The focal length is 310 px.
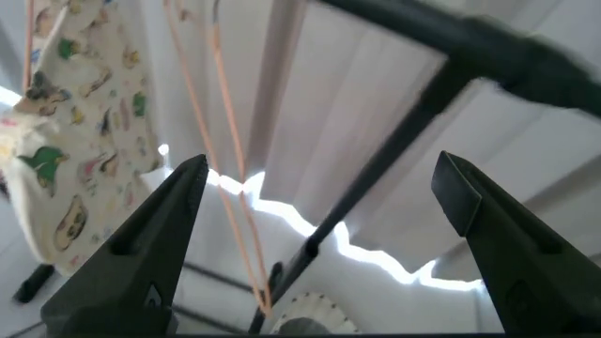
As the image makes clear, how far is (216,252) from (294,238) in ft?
1.01

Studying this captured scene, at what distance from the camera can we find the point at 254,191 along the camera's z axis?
1.25m

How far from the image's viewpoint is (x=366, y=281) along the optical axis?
124.4cm

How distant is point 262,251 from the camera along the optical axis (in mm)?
1175

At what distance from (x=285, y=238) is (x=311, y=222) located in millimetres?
127

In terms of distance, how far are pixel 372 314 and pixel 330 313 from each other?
0.53m

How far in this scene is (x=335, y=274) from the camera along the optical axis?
123.7cm

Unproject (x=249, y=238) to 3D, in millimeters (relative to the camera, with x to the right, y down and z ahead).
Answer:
(-190, 268, 1191)

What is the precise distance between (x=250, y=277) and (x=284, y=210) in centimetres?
29.3

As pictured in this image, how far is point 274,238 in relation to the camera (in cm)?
120.4

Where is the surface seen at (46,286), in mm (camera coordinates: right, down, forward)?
(-800, 372, 947)

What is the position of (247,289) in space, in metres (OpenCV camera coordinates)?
(-0.184, 0.438, 1.104)

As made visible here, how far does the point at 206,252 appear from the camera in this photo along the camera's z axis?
1.13 metres

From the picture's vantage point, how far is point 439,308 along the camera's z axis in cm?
124.4

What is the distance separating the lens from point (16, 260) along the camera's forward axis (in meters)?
0.96

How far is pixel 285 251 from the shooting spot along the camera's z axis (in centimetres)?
119.5
